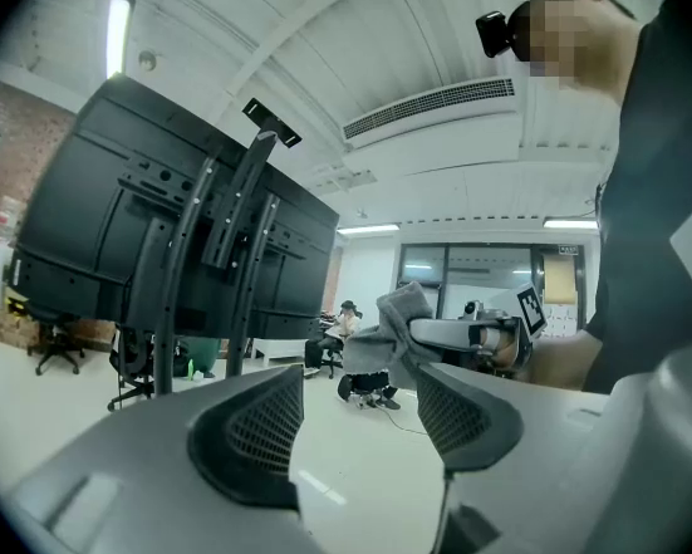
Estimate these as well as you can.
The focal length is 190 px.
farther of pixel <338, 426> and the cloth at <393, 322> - pixel <338, 426>
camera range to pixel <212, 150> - 51.3cm
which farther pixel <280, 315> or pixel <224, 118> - pixel <224, 118>
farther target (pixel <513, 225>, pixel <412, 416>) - pixel <513, 225>
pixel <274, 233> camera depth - 65.3cm
